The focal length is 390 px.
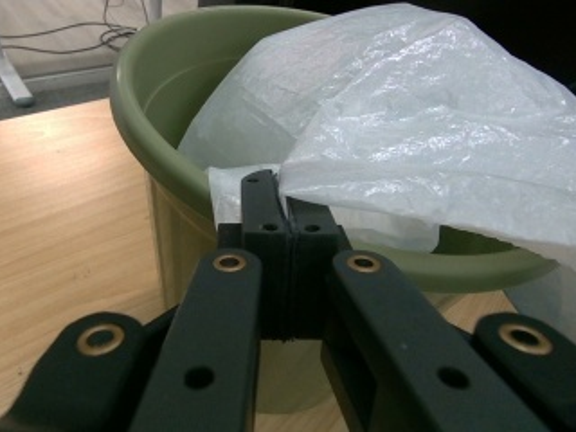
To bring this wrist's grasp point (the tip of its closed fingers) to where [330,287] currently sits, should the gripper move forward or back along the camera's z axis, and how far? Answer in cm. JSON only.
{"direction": "back", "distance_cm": 2.9}

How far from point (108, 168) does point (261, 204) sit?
1.151ft

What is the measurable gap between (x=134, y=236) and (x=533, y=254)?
30.1cm

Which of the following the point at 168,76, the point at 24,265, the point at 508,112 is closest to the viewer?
the point at 508,112

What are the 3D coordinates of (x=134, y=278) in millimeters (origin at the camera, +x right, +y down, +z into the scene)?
(-127, 51, 310)

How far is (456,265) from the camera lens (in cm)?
11.8

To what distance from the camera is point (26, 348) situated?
250mm

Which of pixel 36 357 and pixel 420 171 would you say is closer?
pixel 420 171

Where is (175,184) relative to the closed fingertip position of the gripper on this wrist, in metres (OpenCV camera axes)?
(-0.029, -0.005, 0.010)

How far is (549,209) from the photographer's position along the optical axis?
0.109 meters

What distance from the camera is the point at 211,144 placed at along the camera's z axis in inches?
6.60

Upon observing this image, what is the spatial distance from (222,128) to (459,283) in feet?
0.350

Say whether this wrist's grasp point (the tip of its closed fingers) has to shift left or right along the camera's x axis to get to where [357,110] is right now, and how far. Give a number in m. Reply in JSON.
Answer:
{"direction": "right", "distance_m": 0.027}

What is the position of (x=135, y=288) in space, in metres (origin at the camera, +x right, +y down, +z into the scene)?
(-0.123, 0.059, 0.304)

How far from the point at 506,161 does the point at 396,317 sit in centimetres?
7.8

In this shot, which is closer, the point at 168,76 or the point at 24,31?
the point at 168,76

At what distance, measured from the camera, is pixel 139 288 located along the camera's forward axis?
30.5 centimetres

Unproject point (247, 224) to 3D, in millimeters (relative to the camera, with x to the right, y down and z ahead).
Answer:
(-9, 2, 87)

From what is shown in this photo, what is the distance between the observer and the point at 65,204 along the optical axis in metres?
0.345

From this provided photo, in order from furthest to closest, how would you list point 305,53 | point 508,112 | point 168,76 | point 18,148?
point 18,148 → point 168,76 → point 305,53 → point 508,112

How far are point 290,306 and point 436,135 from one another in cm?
6.9

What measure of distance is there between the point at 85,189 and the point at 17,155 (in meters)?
0.087

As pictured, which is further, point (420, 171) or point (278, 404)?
point (278, 404)

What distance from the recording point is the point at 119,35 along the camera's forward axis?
6.454 feet

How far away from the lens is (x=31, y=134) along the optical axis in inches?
15.82

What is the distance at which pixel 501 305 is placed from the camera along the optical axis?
1.297 feet

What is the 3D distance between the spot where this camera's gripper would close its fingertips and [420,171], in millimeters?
42
